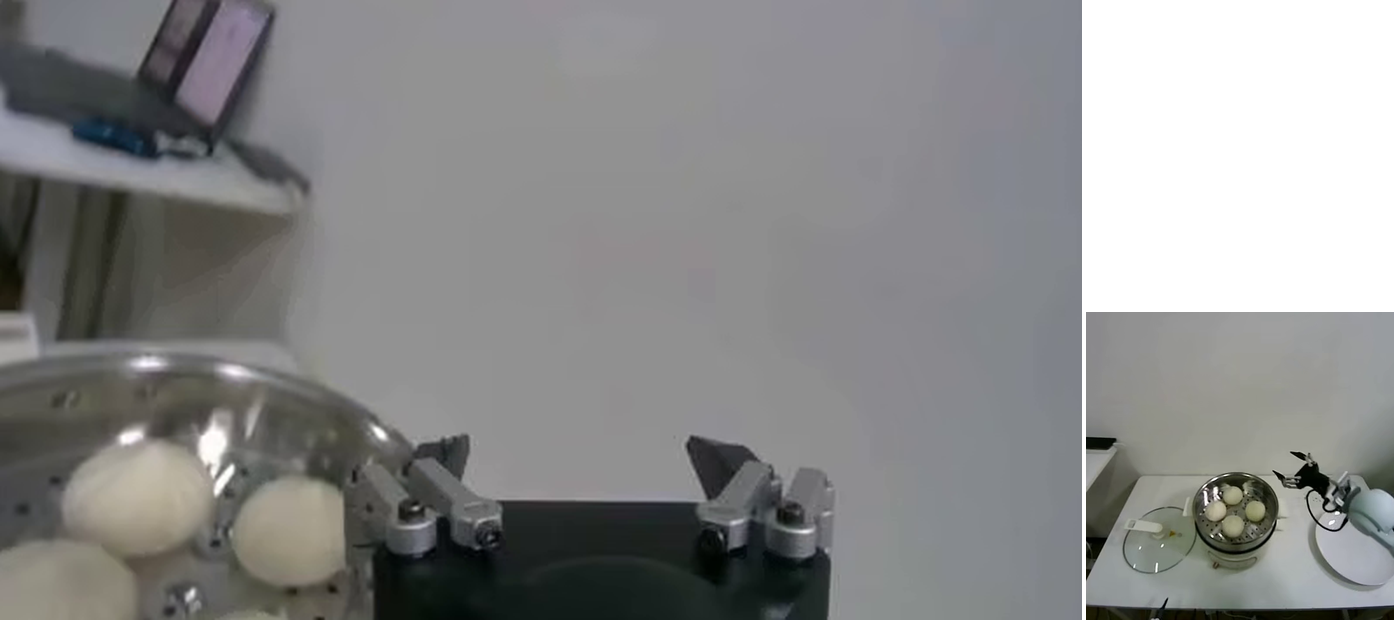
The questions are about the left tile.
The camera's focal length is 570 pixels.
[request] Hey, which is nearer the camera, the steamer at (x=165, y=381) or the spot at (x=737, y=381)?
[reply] the steamer at (x=165, y=381)
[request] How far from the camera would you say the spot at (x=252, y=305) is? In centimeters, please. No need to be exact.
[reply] 103 centimeters
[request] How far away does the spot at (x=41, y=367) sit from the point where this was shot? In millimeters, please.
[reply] 344 millimeters
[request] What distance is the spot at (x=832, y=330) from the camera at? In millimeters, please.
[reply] 446 millimeters
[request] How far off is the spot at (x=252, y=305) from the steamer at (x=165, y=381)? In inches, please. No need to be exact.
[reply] 27 inches
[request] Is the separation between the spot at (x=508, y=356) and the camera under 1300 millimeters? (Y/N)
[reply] Y
